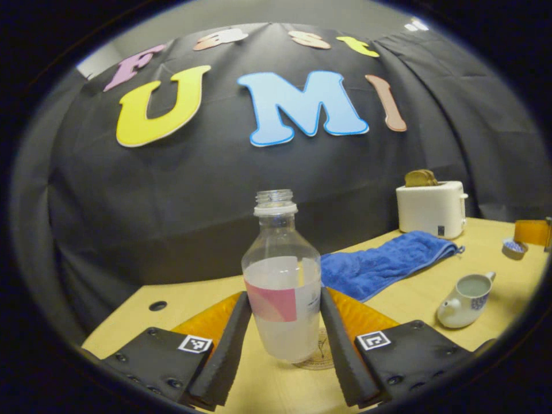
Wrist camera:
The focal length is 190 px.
which is deeper the surface at (219, 342) or the surface at (220, 122) The surface at (220, 122)
From the camera, how far is the surface at (366, 211) in inches? Round it. 20 inches
How far back from the lens is the surface at (156, 126) in inches? Round it. 16 inches
